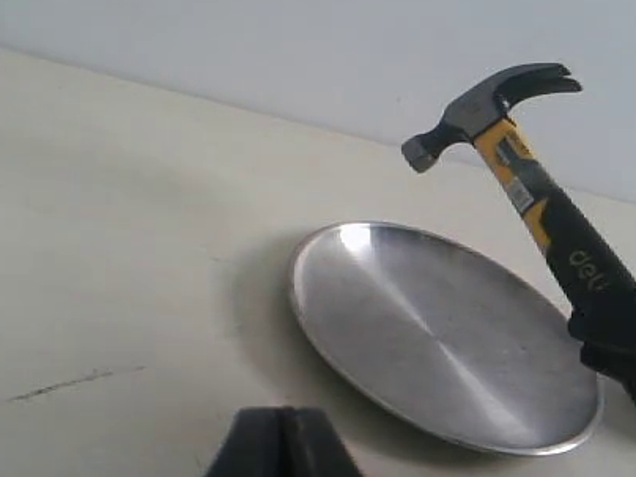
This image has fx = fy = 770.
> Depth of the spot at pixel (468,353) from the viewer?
479 mm
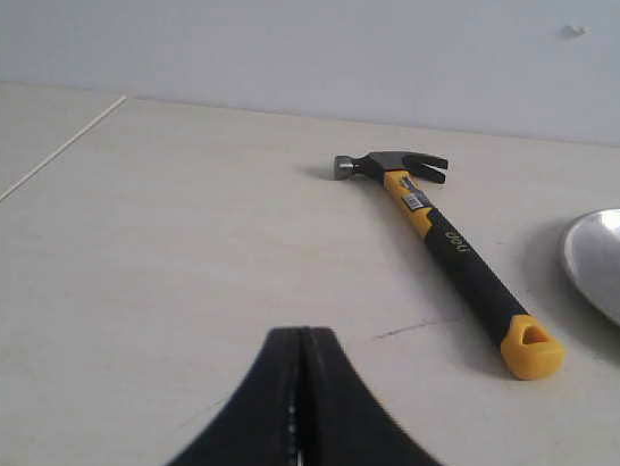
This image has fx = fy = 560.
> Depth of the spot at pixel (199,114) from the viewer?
699 mm
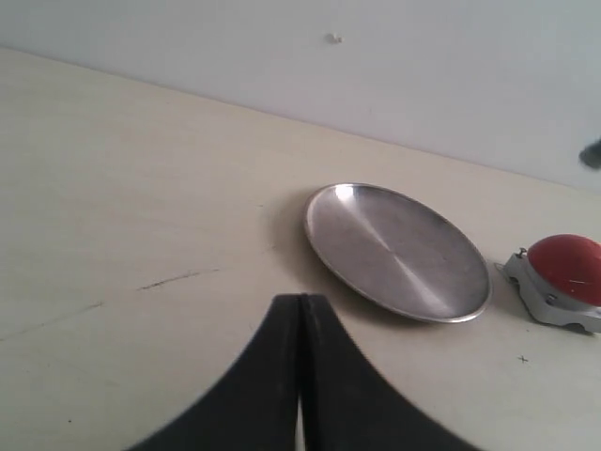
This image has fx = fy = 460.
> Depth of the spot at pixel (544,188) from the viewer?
769 mm
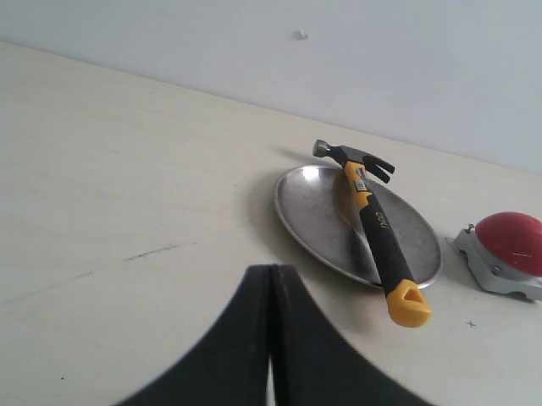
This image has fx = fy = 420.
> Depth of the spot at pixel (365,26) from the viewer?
627 mm
